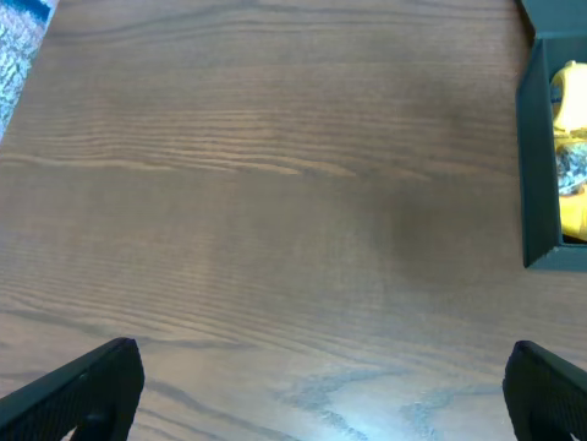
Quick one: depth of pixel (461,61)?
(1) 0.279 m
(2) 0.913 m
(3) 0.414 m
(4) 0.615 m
(3)
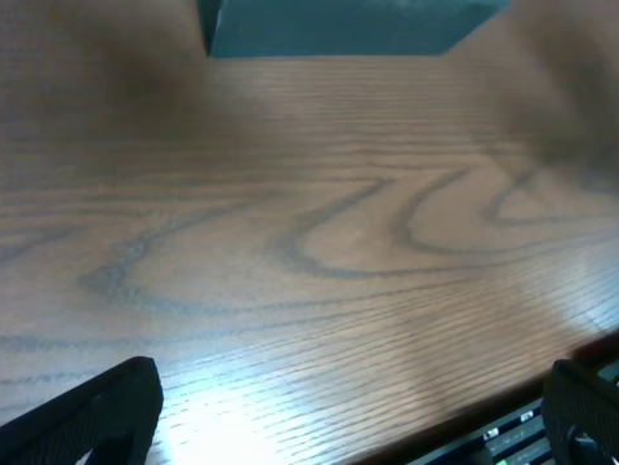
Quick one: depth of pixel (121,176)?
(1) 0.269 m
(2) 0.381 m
(1)
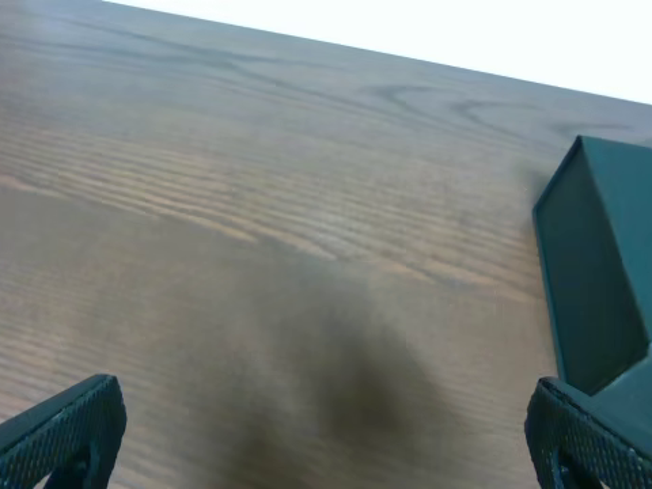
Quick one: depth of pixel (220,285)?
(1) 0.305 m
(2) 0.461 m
(1)
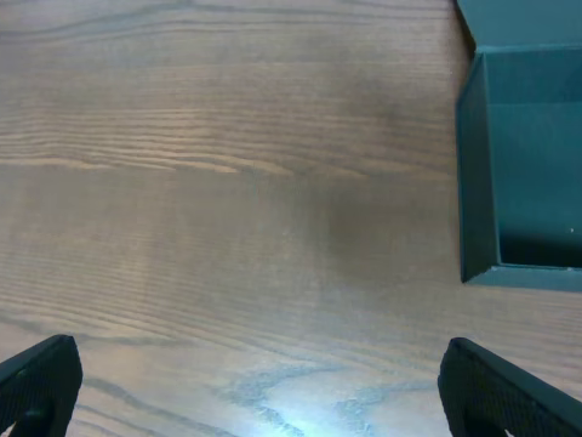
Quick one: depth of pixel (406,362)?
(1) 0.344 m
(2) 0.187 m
(1)
